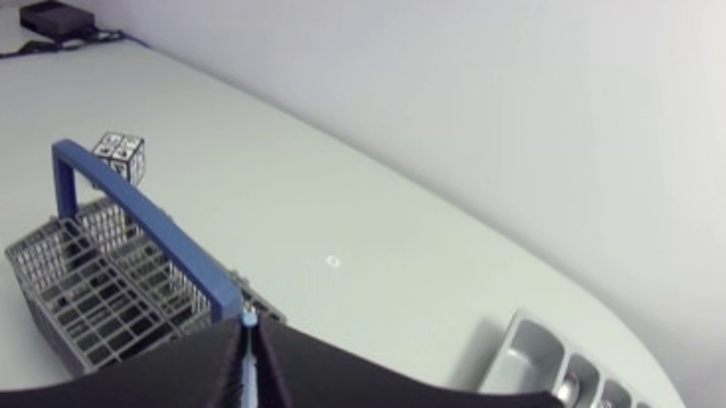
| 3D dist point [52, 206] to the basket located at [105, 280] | 27.8 cm. |
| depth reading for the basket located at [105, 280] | 32.2 cm. |
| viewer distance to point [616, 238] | 66.6 cm. |
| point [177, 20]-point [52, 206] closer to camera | Point [52, 206]. |
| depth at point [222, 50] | 87.4 cm. |
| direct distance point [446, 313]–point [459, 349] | 5.6 cm. |
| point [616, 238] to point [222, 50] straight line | 83.4 cm. |
